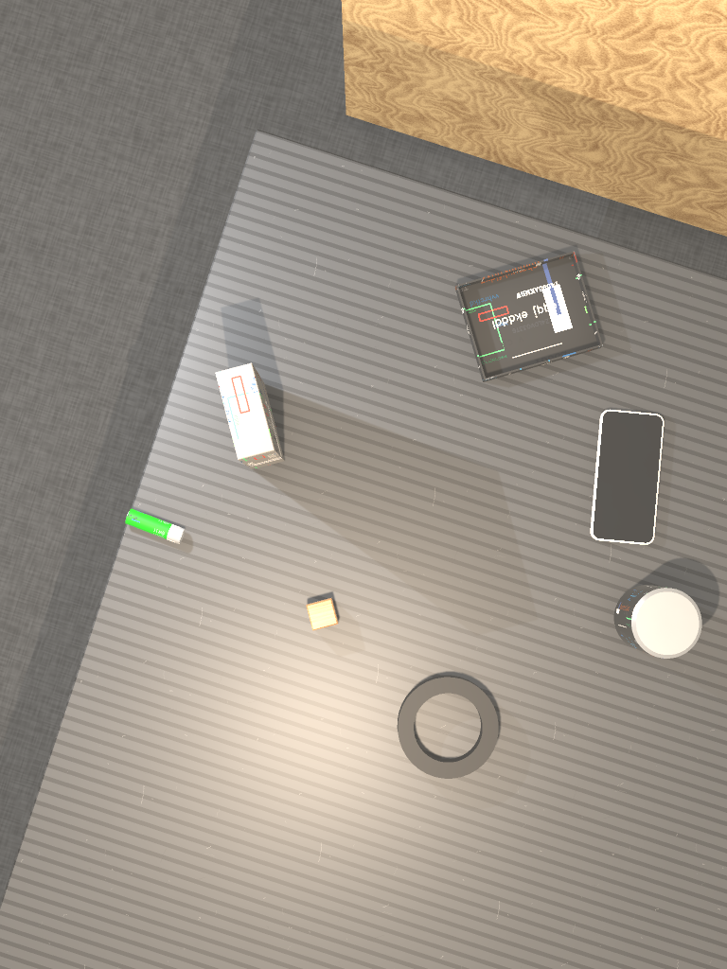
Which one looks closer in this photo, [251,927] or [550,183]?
[251,927]

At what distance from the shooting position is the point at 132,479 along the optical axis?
98.57 inches

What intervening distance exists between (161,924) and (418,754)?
34.5 cm

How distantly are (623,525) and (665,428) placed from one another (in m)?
0.122

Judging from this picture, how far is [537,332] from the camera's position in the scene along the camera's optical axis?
1.565 meters

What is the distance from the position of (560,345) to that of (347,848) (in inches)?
24.13

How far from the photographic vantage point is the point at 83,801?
1545 millimetres

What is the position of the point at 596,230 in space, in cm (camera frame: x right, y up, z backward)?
(42.6, 46.4, -252.4)

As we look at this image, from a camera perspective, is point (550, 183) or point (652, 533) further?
point (550, 183)

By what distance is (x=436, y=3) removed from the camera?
6.238 feet

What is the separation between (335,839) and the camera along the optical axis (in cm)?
154.4

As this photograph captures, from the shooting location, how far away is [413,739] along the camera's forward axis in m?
1.525

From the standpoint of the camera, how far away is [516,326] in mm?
1566

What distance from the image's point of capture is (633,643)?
1482 millimetres

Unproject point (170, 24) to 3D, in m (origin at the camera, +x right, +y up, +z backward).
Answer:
(-0.354, 0.846, -2.540)

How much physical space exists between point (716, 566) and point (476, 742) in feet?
1.097

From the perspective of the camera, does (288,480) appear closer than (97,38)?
Yes
